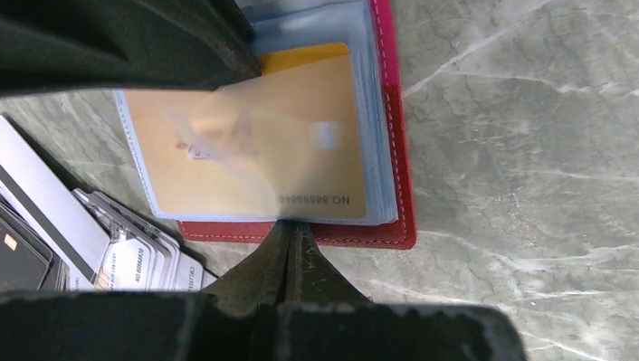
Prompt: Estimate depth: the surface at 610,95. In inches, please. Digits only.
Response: 3.9

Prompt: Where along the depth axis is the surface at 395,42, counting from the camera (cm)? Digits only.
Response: 11.2

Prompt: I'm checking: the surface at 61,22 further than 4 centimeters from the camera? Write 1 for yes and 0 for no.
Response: 1

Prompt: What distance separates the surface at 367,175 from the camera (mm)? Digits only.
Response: 121

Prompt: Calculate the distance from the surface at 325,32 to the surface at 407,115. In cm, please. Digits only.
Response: 3.5

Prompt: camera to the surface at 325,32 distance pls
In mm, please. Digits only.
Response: 108

